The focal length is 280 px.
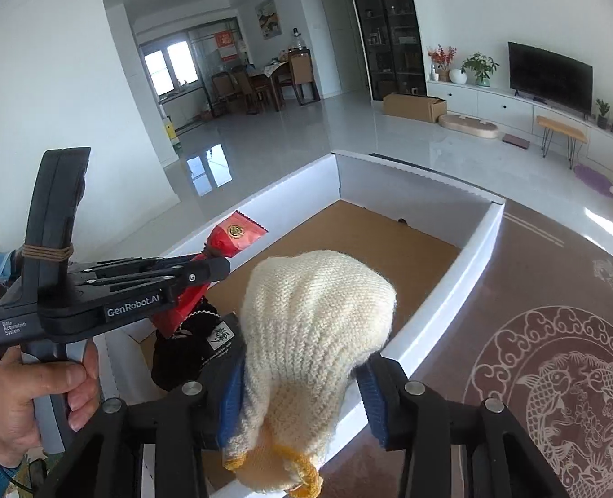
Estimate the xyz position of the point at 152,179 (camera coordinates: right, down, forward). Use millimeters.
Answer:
(-1083, -505, 1704)

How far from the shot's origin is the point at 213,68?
4264mm

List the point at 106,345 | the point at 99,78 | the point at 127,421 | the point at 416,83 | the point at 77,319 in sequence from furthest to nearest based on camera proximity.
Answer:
the point at 416,83 → the point at 99,78 → the point at 106,345 → the point at 77,319 → the point at 127,421

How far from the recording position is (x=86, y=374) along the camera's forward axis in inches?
4.65

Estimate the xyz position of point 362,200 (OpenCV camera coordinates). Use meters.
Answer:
(0.090, -0.078, 0.438)

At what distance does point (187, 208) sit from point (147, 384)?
1.826m

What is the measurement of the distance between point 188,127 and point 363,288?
18.048 feet

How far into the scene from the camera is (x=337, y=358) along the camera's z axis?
97 millimetres

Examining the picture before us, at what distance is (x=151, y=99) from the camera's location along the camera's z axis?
2.464m

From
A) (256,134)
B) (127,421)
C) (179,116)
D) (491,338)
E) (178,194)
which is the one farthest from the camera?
(179,116)

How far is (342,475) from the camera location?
18.7 cm

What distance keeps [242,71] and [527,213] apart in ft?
15.153

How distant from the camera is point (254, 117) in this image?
3.808 metres

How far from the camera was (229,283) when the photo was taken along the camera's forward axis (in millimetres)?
356

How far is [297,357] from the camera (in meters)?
0.099

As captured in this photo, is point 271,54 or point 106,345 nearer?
point 106,345

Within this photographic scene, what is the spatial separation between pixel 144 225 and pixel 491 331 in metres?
2.118

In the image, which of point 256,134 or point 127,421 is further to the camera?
point 256,134

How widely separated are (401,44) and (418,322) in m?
3.292

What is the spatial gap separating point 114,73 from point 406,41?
2.763 m

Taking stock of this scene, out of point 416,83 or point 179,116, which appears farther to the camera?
point 179,116

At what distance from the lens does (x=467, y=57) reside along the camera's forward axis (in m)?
1.924

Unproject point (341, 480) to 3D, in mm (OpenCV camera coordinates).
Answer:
(33, 207, 183)
